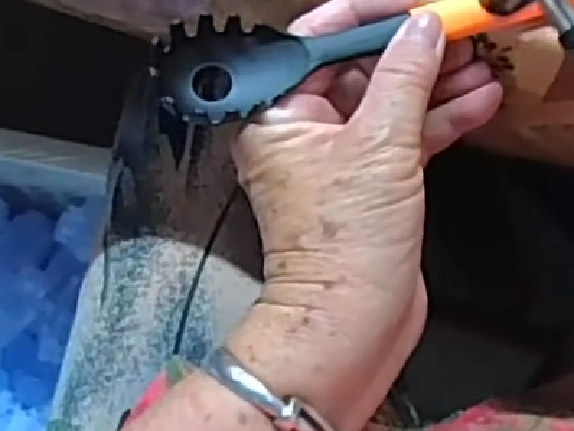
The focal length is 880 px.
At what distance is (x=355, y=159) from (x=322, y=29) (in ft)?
0.20

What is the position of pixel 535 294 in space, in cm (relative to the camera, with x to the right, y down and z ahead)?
(26.3, 8.3, 92.3)

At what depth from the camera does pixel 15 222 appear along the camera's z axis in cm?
69.5

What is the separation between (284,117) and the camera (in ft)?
1.02

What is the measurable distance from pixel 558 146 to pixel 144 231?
0.22 metres

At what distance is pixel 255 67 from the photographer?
0.32 m

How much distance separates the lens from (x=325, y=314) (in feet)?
0.91

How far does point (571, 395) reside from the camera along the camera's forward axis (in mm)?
480

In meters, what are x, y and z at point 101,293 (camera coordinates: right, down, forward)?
(-0.096, 0.040, 0.471)

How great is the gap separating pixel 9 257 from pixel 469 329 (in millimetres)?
435

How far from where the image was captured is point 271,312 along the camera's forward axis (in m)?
0.28

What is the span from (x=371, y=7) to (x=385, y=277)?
0.10 m

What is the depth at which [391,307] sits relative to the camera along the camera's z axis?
281 mm

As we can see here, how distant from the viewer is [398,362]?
0.987 ft

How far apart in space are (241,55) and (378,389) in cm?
12.7

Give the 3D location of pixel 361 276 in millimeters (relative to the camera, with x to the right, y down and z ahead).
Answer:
(24, 19, 277)

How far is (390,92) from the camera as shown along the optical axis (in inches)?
11.62
